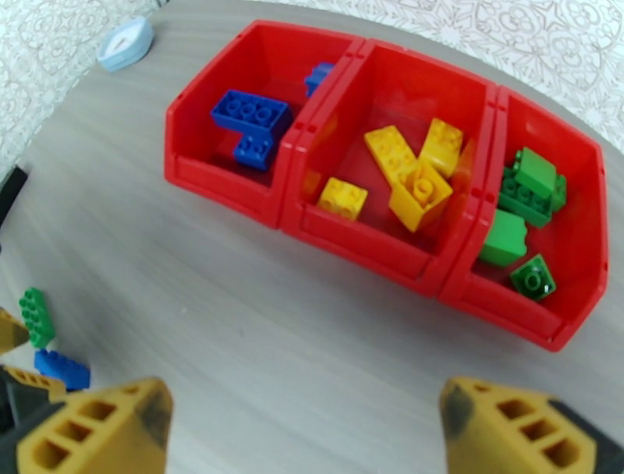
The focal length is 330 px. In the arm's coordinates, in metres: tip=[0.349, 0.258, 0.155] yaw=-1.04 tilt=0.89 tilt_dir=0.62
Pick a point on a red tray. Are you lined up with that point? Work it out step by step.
Red tray: pixel (366, 237)
Where the gripper would land, going straight down: (335, 384)
Error right in the picture ≈ 0.024 m
Error up in the picture ≈ 0.095 m
Picture right, in the arm's axes = (cos(yaw), sin(yaw)) = (cos(-1.04), sin(-1.04)) = (0.506, -0.862)
Picture up, in the arm's axes = (-sin(yaw), cos(yaw)) = (0.862, 0.506)
Move = error right × picture right + error up × picture up = 0.024 × (0.506, -0.862) + 0.095 × (0.862, 0.506) = (0.094, 0.027) m
Target = tip + move = (0.349, 0.258) + (0.094, 0.027) = (0.443, 0.285) m
Distance to move = √(0.094² + 0.027²) = 0.098 m
Lined up (within 0.02 m)? 0.098 ≥ 0.02, so no
